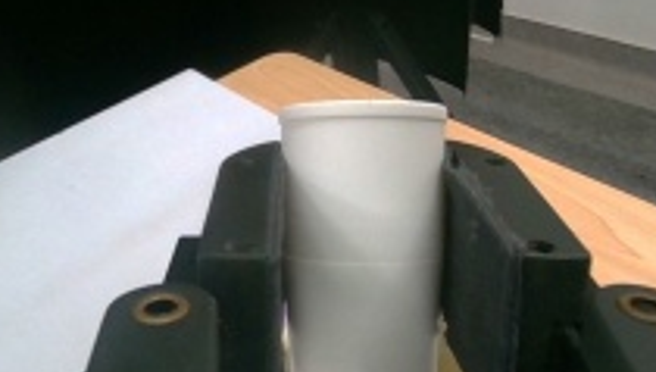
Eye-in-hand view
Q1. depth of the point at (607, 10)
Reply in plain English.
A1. Depth: 161.4 cm.

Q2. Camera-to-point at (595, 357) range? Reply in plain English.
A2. Maybe 6.8 cm.

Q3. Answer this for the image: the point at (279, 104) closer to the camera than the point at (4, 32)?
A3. Yes

